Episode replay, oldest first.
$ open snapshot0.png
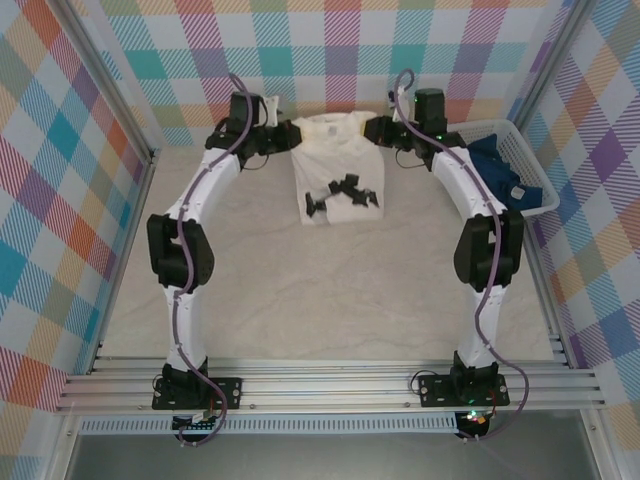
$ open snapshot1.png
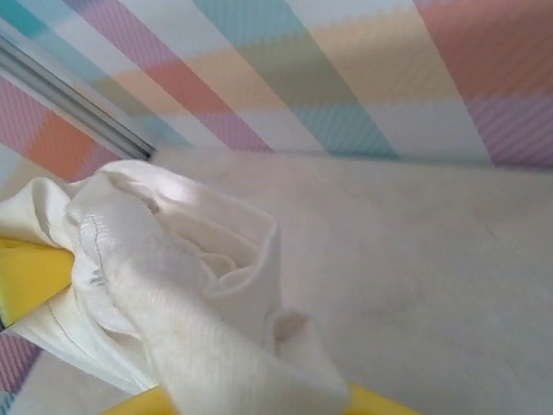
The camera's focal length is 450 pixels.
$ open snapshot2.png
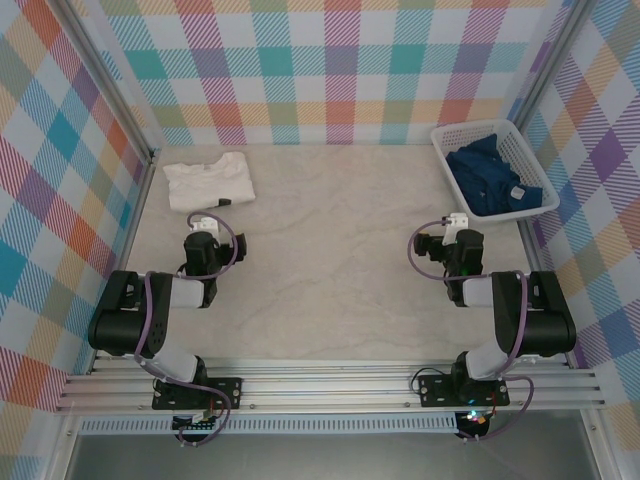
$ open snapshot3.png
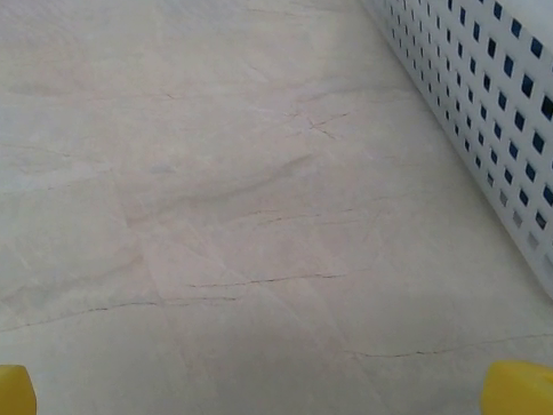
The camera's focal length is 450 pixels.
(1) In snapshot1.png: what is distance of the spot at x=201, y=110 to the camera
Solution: around 55.4cm
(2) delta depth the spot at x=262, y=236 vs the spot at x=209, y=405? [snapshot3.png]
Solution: around 4.6cm
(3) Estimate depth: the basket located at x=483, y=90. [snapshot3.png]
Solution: around 16.4cm
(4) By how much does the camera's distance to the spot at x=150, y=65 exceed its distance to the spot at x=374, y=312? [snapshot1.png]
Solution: around 13.0cm
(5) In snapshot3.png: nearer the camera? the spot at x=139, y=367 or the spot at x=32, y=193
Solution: the spot at x=139, y=367
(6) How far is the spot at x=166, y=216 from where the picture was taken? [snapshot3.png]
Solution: around 20.4cm
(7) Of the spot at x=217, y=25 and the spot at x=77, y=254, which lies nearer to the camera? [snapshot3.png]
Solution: the spot at x=77, y=254
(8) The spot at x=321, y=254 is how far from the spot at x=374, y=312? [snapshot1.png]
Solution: around 8.5cm
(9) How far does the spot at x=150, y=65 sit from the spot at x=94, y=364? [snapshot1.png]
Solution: around 40.1cm
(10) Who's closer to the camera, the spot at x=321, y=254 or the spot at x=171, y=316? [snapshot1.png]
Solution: the spot at x=171, y=316
